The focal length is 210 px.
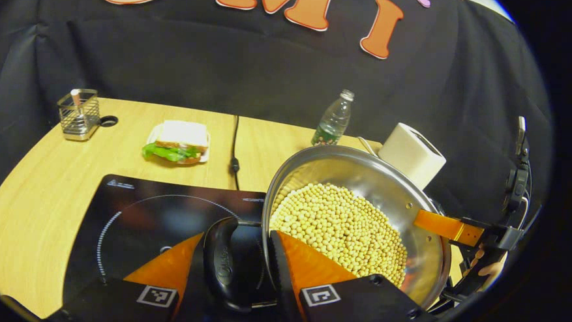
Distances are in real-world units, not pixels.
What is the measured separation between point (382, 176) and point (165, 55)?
630 millimetres

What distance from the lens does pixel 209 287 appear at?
0.267 ft

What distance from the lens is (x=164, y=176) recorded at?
0.34 meters

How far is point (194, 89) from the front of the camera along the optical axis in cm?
55.6

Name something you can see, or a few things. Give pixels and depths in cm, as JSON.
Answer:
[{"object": "induction cooktop", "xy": [134, 213], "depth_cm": 20.5}, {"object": "pot", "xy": [375, 181], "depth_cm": 30.4}]

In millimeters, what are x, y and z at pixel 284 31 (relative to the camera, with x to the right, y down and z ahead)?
(20, -419, 497)

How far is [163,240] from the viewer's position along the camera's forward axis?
0.20 m

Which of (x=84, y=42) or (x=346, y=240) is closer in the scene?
(x=346, y=240)

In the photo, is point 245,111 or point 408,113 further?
point 408,113

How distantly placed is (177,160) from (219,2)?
49.1cm

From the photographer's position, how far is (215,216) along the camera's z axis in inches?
10.20

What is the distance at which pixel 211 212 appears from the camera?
26.4cm

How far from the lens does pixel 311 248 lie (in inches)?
4.99

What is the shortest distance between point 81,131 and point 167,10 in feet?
1.45

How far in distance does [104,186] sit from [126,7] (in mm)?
575

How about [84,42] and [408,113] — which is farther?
[408,113]

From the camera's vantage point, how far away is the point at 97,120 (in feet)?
1.09

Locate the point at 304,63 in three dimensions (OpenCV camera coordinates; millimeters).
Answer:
(72, -338, 586)
